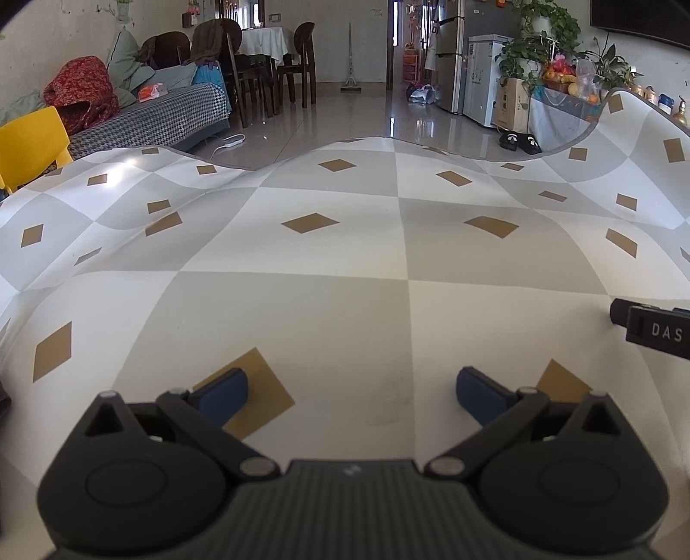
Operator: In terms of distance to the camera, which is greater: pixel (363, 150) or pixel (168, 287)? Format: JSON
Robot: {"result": "pixel (363, 150)"}
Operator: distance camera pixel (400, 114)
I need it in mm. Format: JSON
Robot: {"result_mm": 2374}
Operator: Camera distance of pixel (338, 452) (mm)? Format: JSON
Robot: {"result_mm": 130}
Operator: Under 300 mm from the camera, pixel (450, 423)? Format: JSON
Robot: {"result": true}
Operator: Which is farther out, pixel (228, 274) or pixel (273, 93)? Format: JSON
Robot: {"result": "pixel (273, 93)"}
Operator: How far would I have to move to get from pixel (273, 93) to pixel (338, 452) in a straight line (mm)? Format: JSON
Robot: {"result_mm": 2678}
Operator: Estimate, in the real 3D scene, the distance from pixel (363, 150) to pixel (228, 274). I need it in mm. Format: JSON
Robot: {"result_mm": 391}
